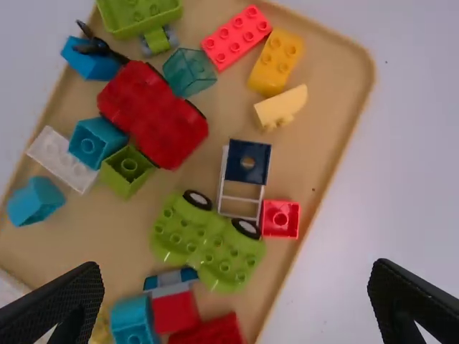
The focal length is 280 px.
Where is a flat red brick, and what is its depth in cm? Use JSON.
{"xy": [237, 38], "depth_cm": 25.5}
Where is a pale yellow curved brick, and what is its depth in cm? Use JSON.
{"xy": [281, 107], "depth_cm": 23.8}
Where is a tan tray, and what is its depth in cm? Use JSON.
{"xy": [350, 114], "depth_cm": 26.5}
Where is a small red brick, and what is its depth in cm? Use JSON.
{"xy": [281, 219], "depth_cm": 24.5}
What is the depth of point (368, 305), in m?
0.267
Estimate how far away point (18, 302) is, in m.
0.066
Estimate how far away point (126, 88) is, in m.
0.239
